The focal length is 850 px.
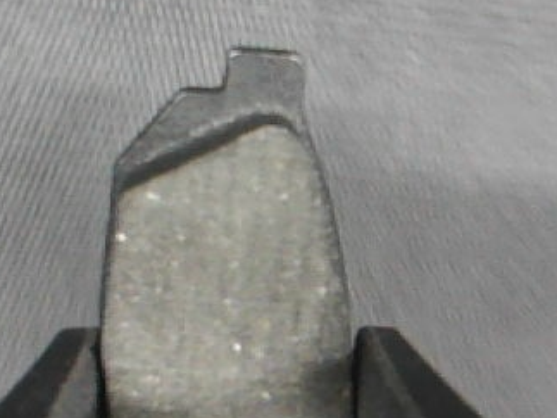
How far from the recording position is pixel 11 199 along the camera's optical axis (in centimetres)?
15.1

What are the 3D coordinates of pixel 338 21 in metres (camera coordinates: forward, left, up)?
(0.152, -0.011, 0.033)

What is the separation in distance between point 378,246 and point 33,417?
8.7 centimetres

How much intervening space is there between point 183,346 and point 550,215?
85mm

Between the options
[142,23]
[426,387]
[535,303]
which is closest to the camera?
[426,387]

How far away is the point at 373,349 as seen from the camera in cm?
11.0

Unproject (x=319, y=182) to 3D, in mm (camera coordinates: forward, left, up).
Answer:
(114, -6, 4)

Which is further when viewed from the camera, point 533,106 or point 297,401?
point 533,106

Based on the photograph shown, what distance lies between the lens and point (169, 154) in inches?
4.31

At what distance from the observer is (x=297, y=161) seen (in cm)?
11.1

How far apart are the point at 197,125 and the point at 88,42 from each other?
0.046 meters

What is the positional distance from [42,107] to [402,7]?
0.218 feet

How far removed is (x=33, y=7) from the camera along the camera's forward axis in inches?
5.65

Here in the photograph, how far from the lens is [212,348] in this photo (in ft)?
0.377

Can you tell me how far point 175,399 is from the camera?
0.115 m

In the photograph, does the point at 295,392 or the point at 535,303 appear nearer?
the point at 295,392

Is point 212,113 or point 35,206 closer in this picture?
point 212,113

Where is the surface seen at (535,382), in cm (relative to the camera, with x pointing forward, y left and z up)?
(17.5, -5.1, -3.4)

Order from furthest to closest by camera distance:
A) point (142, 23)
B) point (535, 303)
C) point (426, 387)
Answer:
point (535, 303), point (142, 23), point (426, 387)

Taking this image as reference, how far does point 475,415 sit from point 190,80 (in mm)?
80

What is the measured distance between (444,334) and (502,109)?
0.045 metres

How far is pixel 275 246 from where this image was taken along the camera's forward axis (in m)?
0.114

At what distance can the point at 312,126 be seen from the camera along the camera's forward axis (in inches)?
6.13
